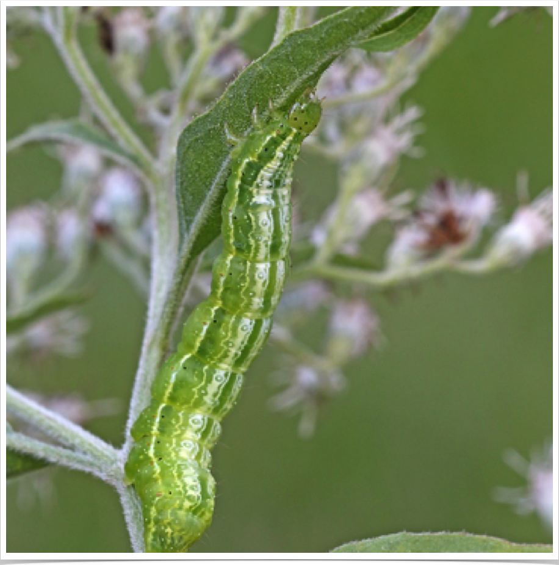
Estimate the distance between the camera and the caterpillar body segment. about 69 mm
Estimate the distance between the camera and the green leaf @ column 238, row 107. about 63 mm
Estimate the distance between the camera and the hairy stem @ column 58, row 427. about 70 mm
